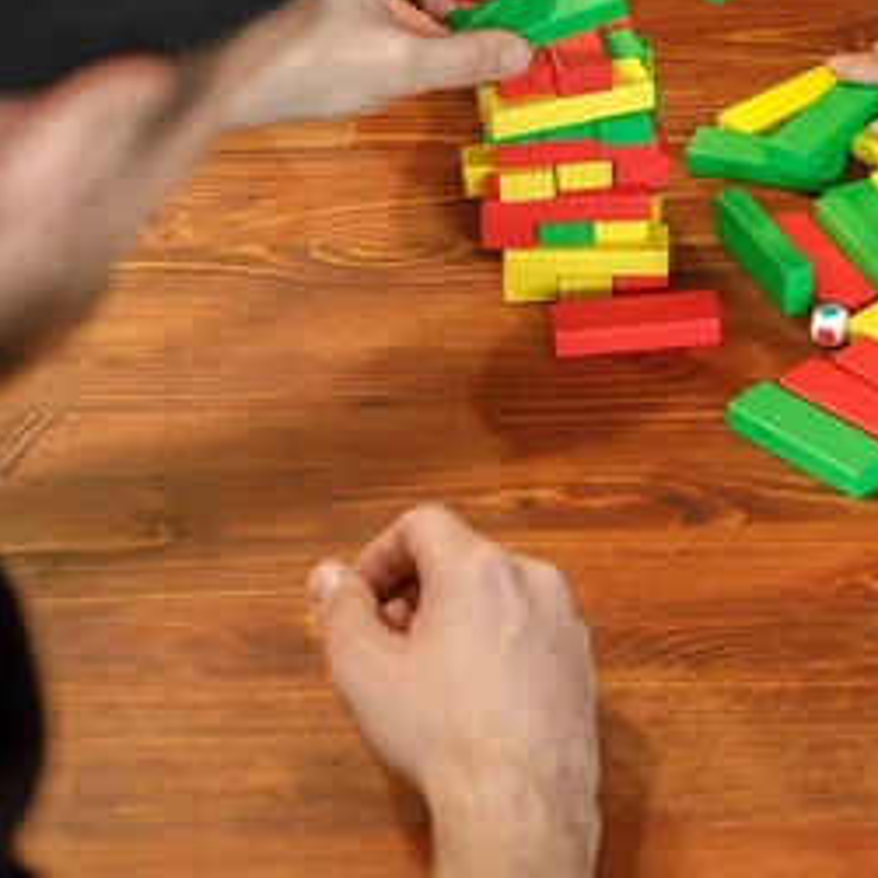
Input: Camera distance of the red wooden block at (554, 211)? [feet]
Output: 4.8
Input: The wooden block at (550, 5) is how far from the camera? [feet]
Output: 4.9
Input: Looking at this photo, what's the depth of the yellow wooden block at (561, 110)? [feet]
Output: 4.9
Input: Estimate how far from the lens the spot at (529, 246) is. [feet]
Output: 4.9
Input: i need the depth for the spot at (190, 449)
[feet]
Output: 4.6
